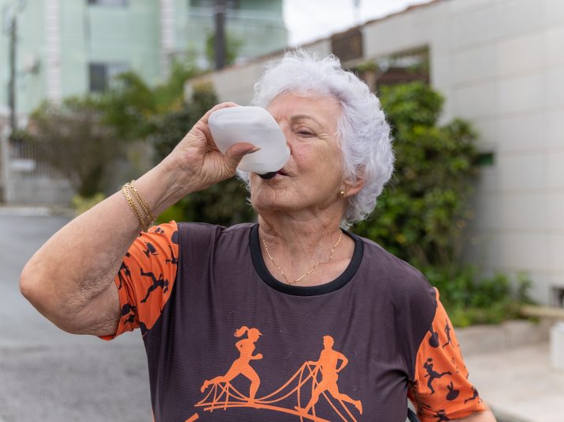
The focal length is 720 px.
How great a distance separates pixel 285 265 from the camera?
1.99 metres

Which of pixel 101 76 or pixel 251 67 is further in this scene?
pixel 101 76

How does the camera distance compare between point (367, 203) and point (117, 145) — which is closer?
point (367, 203)

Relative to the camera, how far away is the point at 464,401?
2027mm

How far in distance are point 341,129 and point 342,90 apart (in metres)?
0.11

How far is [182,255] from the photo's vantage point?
1948 mm

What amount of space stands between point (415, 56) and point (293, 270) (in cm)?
696

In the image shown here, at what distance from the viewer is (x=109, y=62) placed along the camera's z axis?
26.2m

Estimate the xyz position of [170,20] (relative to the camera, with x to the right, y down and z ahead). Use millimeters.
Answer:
(-4076, -6939, 26226)

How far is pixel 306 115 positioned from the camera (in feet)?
6.43

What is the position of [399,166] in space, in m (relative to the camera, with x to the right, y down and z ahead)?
(1.12, -0.42, 6.89)

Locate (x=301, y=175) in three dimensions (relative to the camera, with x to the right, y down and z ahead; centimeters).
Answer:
(5, -10, 194)

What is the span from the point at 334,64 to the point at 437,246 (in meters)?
5.29

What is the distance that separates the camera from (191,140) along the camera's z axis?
5.87 ft

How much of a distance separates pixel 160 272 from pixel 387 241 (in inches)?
213

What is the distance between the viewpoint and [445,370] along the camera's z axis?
1969 millimetres

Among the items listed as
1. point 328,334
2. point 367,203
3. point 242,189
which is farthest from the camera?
point 242,189

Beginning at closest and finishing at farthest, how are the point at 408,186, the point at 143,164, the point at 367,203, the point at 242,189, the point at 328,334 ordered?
the point at 328,334
the point at 367,203
the point at 408,186
the point at 242,189
the point at 143,164

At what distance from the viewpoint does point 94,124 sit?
20531 mm

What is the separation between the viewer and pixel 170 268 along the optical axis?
191cm

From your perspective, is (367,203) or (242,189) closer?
(367,203)

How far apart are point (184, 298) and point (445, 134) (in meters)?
5.51

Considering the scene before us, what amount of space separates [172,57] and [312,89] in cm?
2415
